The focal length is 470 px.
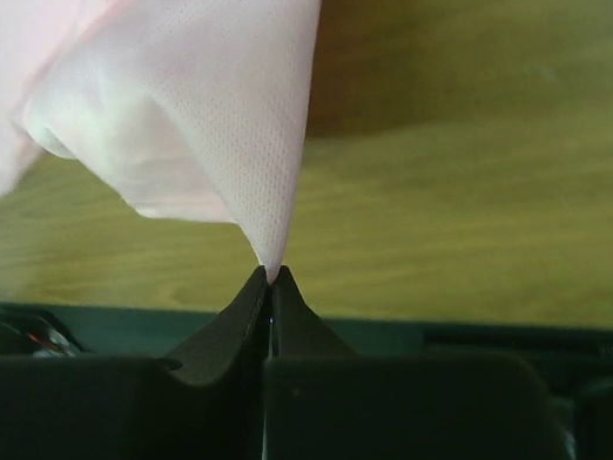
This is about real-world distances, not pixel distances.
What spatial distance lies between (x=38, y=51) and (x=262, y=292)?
16.4 centimetres

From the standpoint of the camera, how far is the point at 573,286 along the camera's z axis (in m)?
0.192

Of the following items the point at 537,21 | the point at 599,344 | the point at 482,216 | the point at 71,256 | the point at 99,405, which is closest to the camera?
the point at 99,405

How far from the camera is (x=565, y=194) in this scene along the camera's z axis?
0.161 meters

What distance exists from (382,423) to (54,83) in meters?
0.198

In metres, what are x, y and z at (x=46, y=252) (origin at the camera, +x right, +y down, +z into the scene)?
(-0.206, 0.018, 0.358)

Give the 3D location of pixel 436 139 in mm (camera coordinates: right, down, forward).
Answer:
(45, -32, 162)

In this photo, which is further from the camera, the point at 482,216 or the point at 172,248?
the point at 172,248

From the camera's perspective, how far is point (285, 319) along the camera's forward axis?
0.322 ft

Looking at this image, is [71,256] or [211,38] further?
[71,256]

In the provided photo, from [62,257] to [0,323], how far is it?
0.242 m

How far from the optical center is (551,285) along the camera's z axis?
19.6cm

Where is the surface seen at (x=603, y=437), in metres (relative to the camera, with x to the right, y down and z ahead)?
(0.117, 0.082, 0.189)

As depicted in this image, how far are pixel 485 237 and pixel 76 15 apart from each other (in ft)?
0.605

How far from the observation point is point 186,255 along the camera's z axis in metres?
0.284

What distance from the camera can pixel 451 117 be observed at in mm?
154

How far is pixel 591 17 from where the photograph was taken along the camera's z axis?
4.71 inches

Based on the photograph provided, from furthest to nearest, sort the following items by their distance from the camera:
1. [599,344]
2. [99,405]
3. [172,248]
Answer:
1. [172,248]
2. [599,344]
3. [99,405]

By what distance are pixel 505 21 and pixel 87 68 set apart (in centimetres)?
14.2

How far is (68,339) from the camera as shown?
49.8 cm

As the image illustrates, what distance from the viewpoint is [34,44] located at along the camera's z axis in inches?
7.66

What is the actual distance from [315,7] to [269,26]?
0.046ft
